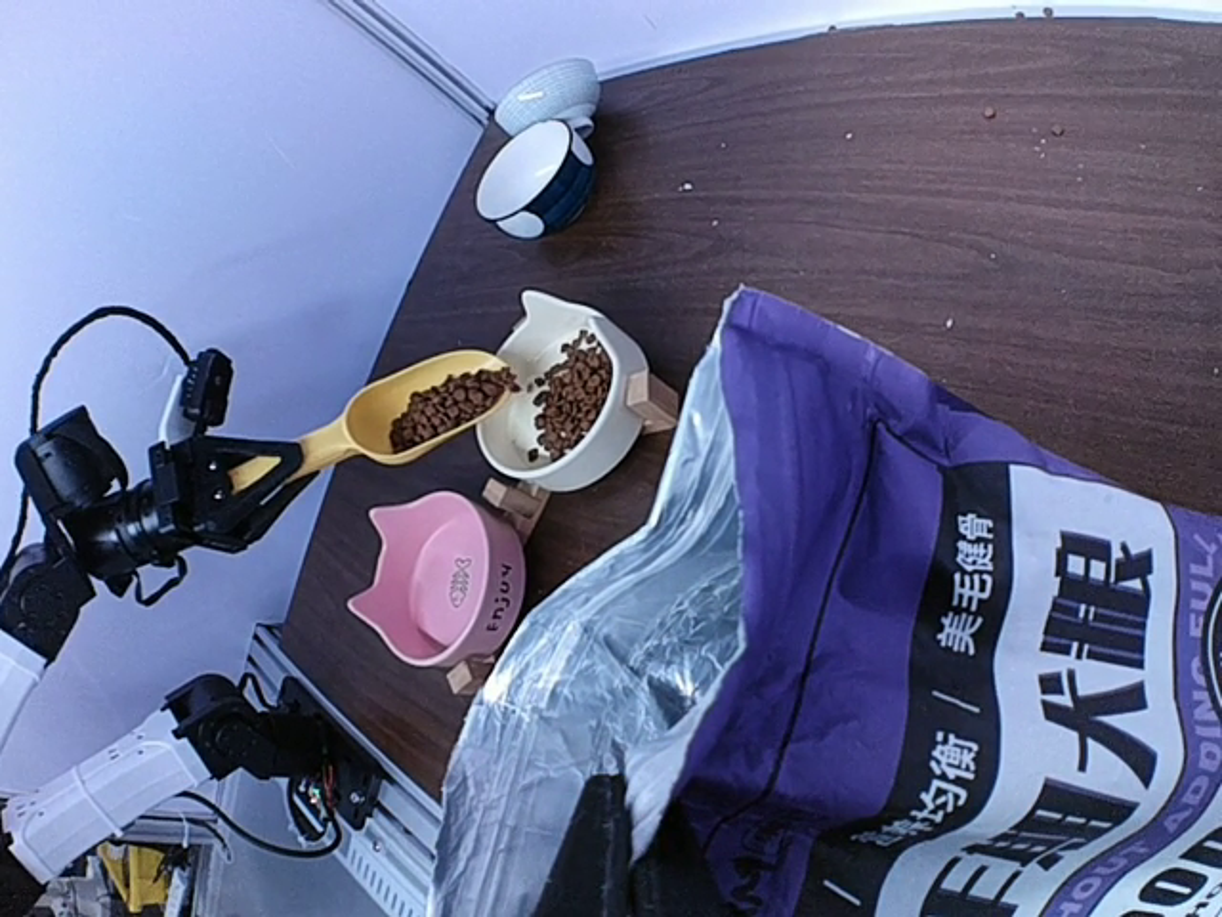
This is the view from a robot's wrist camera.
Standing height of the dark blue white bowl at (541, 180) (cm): 6
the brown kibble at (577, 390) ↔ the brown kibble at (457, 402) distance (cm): 8
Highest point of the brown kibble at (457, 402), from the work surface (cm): 10
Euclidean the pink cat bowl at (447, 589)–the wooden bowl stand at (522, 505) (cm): 9
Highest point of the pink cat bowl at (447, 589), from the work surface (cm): 6
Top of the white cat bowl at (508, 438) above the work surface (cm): 6
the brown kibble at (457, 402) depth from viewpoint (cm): 44
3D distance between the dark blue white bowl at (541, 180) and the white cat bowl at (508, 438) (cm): 22
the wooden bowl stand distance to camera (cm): 46
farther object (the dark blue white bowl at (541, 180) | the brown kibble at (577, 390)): dark blue white bowl
